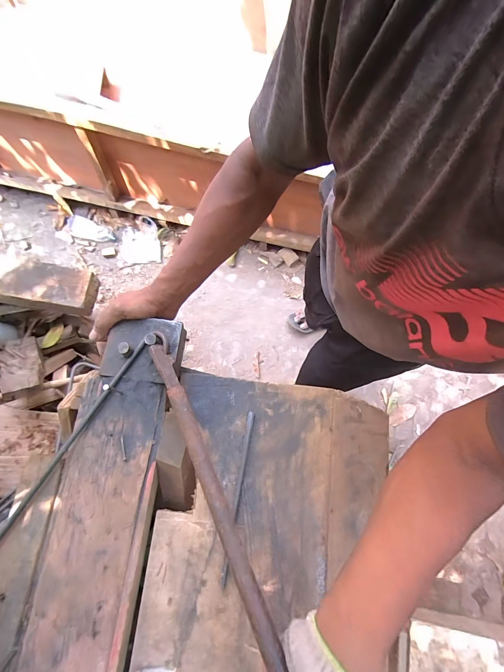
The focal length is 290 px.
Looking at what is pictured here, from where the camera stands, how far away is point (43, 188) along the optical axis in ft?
4.301

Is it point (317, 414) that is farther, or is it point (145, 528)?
point (317, 414)

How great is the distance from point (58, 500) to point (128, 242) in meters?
1.265

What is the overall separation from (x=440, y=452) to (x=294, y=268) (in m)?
1.176

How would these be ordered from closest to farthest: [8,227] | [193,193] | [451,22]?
[451,22] < [193,193] < [8,227]

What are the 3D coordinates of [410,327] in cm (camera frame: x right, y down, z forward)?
(19.1, -1.1, 34.7)

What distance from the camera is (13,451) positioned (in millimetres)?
704

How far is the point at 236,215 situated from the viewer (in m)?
0.395

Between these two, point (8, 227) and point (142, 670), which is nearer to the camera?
point (142, 670)

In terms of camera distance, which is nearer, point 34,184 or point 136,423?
point 136,423

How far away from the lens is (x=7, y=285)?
808 mm

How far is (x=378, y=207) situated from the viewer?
0.781 ft

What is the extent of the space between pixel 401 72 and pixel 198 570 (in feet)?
1.761

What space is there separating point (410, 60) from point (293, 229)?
114.6cm

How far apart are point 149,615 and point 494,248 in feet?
1.759

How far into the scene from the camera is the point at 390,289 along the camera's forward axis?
301mm

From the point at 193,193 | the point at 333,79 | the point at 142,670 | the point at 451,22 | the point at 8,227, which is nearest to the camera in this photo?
the point at 451,22

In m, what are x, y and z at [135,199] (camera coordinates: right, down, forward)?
(-0.528, -0.618, 1.305)

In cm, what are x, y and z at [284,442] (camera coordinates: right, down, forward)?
(4.9, 15.8, 42.9)

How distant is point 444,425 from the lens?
12.41 inches

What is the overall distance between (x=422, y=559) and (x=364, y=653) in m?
0.092

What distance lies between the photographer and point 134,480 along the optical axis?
369 millimetres

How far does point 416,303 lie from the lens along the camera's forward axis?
0.948ft
